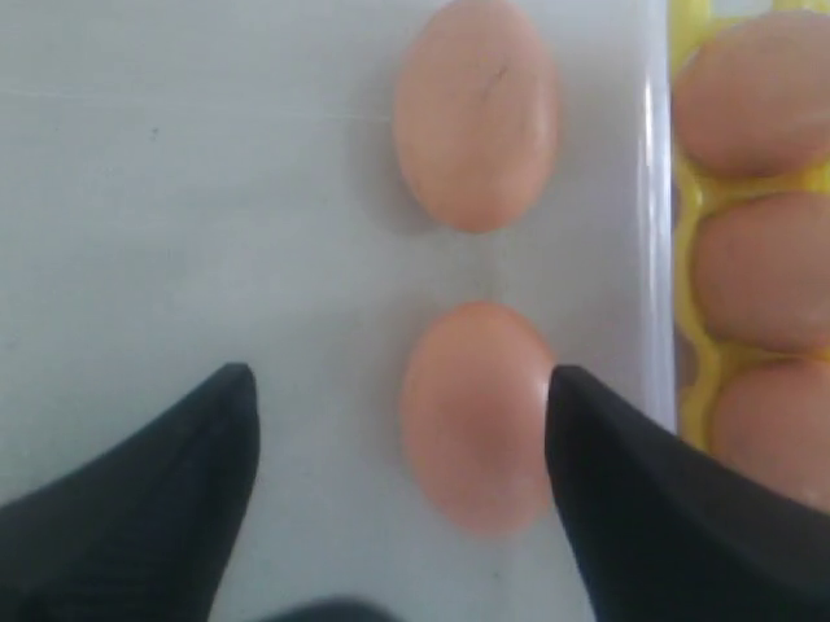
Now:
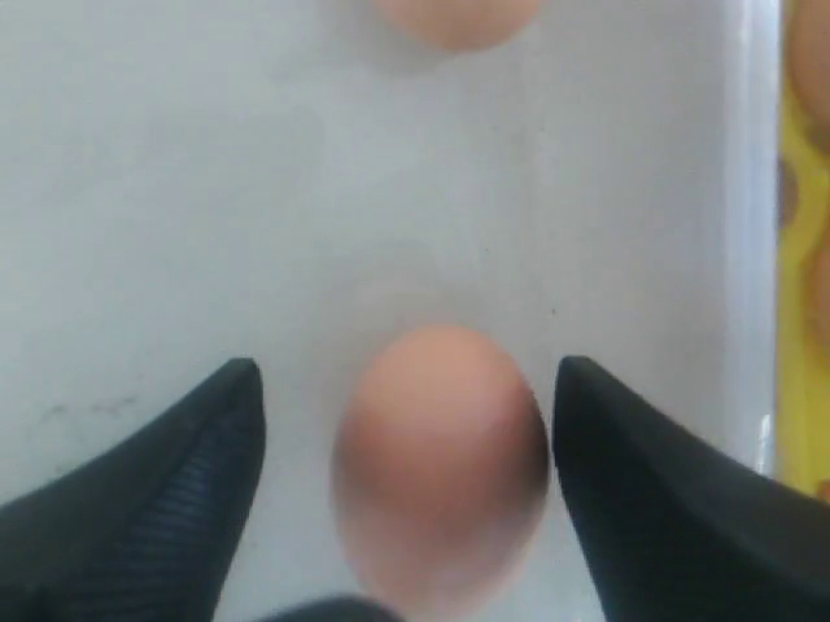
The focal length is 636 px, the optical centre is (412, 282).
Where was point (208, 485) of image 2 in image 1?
on the gripper
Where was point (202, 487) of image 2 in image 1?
on the gripper
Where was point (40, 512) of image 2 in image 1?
on the gripper
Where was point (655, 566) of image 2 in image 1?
on the gripper
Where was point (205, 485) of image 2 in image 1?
on the gripper
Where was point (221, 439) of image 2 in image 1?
on the gripper
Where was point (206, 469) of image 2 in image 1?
on the gripper
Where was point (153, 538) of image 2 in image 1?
on the gripper
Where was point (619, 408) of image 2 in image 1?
on the gripper
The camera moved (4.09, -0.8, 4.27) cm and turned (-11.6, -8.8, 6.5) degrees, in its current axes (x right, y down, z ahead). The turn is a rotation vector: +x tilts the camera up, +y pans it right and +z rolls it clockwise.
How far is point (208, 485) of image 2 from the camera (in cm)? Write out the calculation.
Same point in image 1: it moves with the camera, so can't triangulate
Depth ≈ 10.3 cm
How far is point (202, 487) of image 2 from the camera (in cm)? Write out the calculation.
Same point in image 1: it moves with the camera, so can't triangulate
Depth ≈ 10.1 cm
